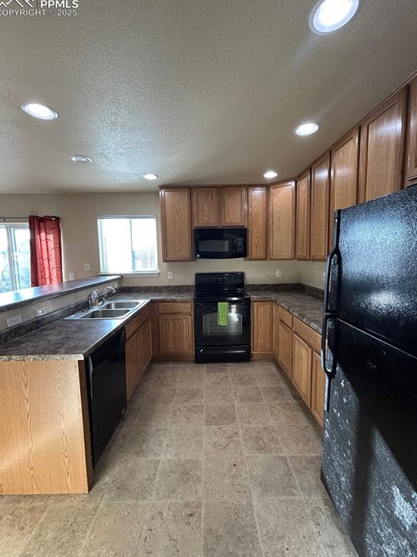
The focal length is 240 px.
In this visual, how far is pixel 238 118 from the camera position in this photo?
1.70m

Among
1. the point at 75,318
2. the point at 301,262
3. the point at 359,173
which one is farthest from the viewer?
the point at 301,262

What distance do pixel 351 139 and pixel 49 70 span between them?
201cm

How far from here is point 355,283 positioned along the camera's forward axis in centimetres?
114

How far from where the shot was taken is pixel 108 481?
156 centimetres

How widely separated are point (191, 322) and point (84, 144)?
2265 mm

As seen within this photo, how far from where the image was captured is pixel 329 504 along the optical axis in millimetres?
1393

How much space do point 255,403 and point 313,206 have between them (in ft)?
7.01

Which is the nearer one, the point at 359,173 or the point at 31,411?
the point at 31,411

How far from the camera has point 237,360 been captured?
3244mm

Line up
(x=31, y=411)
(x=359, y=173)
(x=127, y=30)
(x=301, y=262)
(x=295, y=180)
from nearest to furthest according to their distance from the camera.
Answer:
(x=127, y=30) → (x=31, y=411) → (x=359, y=173) → (x=295, y=180) → (x=301, y=262)

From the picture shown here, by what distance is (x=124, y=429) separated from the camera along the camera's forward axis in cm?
204

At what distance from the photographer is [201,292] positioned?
3.57 meters

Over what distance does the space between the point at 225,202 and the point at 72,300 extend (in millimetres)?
2261

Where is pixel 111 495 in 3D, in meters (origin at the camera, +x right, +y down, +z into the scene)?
(-0.59, 1.33, 1.47)

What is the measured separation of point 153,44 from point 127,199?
9.17ft

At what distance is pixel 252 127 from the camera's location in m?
1.83

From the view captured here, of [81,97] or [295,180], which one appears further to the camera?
[295,180]

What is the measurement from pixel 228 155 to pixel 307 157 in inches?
32.3

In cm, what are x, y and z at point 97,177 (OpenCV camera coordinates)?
(-136, -125, 298)

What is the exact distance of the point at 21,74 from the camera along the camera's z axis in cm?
126

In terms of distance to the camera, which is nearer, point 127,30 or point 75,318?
point 127,30

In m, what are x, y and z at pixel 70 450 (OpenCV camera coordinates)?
(-0.84, 1.04, 1.45)
